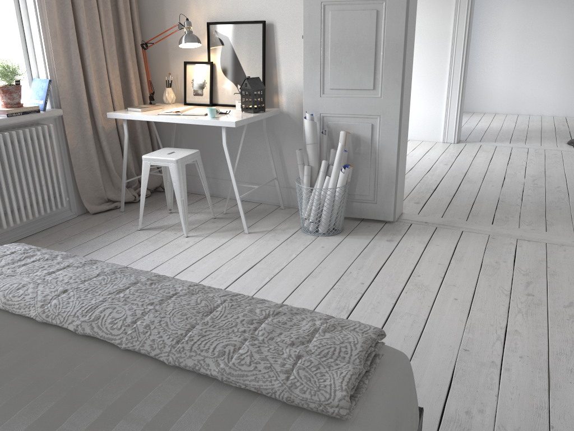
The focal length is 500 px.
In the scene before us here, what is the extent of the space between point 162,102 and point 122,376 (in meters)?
3.34

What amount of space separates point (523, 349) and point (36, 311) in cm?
190

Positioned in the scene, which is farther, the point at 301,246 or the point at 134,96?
the point at 134,96

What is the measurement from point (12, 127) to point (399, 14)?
2611mm

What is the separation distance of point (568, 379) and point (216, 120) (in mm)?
2369

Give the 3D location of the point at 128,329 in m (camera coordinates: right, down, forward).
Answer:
(-0.39, 0.29, 1.24)

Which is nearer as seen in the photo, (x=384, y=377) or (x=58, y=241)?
(x=384, y=377)

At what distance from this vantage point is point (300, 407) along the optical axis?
1.06 meters

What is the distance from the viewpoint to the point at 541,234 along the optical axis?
11.0 ft

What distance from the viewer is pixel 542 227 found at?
11.4 ft

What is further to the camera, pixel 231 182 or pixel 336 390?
pixel 231 182

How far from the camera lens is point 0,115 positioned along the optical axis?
3.19m

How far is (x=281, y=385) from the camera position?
1055mm

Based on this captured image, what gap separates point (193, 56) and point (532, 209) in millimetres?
2901

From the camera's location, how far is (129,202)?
4139 mm

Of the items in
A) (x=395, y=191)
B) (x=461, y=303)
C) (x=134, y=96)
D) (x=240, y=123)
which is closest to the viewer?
(x=461, y=303)

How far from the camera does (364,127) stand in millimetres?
3410

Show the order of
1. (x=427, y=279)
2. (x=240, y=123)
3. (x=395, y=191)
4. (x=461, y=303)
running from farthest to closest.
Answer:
1. (x=395, y=191)
2. (x=240, y=123)
3. (x=427, y=279)
4. (x=461, y=303)

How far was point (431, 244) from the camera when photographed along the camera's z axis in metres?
3.23

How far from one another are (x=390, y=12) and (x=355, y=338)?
2533 mm

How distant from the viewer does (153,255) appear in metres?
3.13

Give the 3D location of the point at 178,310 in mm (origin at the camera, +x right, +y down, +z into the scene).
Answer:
(-286, 254, 1311)

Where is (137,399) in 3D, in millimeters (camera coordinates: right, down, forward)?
(-321, 400, 1068)
